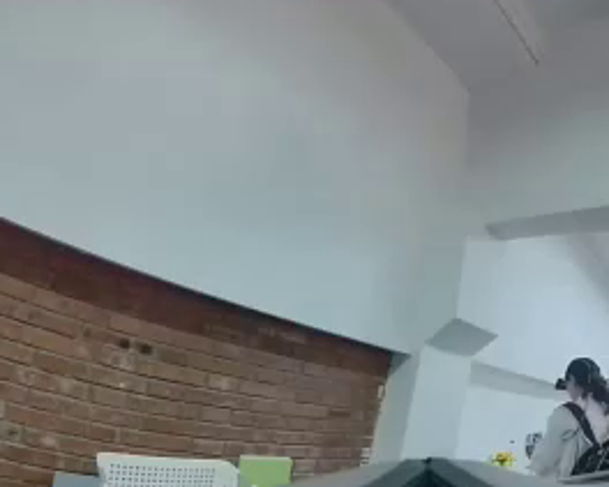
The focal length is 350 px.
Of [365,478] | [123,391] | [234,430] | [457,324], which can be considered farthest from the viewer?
[457,324]

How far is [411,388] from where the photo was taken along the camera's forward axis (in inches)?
56.66

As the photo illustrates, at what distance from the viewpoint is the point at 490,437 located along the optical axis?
1.904 metres

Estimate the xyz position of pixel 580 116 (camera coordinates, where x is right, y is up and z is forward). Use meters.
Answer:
(1.271, 0.682, 1.314)

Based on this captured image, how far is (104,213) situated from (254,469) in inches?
32.32

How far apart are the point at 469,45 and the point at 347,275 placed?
151.2cm

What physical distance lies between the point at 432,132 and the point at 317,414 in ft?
4.997

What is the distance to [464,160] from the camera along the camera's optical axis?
188.4 cm

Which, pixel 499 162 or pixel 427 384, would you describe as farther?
pixel 499 162

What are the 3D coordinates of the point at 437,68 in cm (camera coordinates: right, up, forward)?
(71.2, 105.8, 187.3)

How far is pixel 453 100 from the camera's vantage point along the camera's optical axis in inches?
75.21

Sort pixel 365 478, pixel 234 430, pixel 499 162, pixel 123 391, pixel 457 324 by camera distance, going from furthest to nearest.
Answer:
1. pixel 499 162
2. pixel 457 324
3. pixel 234 430
4. pixel 123 391
5. pixel 365 478

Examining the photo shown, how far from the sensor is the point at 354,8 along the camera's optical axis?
1.581m

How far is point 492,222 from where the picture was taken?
1.555 metres

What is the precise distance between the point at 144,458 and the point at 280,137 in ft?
3.589

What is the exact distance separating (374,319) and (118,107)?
3.889 ft

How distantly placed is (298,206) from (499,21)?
1.461m

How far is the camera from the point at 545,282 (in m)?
2.326

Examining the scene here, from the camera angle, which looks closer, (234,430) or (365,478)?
(365,478)

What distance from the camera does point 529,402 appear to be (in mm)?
2233

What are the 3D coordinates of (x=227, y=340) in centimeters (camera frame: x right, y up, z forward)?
(-28.7, -34.0, 126.9)

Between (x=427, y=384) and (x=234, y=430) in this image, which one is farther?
(x=427, y=384)

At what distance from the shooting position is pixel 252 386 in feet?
4.207
